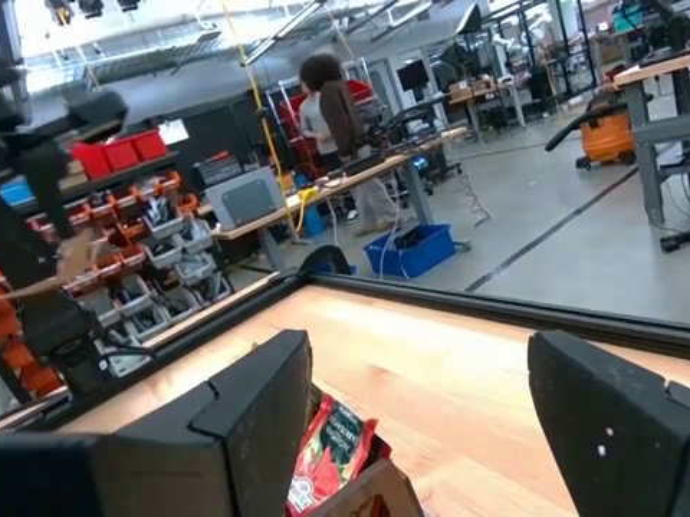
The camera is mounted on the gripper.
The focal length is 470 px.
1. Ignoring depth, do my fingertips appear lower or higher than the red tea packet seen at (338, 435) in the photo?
higher
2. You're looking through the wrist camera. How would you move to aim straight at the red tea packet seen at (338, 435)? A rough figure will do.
left 3 centimeters, then down 15 centimeters
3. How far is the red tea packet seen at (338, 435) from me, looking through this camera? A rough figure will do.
30 centimeters
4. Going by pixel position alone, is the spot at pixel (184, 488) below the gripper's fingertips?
yes
